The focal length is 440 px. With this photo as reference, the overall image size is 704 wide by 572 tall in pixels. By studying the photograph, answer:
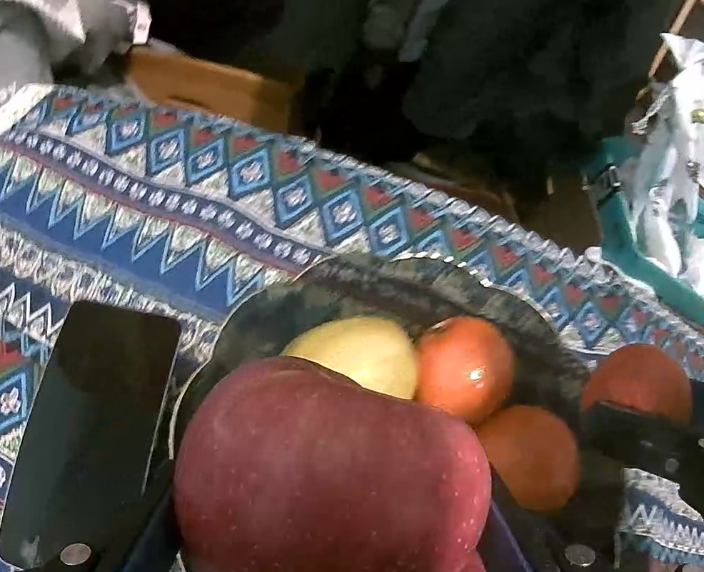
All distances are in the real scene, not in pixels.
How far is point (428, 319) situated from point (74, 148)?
283 mm

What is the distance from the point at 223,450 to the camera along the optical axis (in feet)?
0.241

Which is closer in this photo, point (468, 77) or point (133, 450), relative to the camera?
point (133, 450)

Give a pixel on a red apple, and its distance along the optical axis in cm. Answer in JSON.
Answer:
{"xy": [328, 490], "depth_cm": 6.7}

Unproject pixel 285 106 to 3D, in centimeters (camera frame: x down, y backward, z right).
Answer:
(-29.7, -66.9, -10.4)

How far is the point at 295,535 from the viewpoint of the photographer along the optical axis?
65 millimetres

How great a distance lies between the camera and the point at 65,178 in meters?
0.257

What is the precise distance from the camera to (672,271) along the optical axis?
498mm

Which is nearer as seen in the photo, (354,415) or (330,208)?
(354,415)

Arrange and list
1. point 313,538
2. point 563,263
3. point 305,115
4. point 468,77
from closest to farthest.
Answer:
point 313,538
point 563,263
point 468,77
point 305,115

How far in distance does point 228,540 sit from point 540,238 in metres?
0.340

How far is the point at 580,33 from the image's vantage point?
1.467 feet

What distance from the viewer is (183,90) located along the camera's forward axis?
685 millimetres

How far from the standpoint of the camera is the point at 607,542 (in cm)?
17.9

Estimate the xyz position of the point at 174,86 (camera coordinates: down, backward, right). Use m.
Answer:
(-0.369, -0.682, -0.306)

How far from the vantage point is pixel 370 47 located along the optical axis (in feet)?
1.577

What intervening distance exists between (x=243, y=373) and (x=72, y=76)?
2.254 ft

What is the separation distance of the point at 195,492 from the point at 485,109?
1.705ft
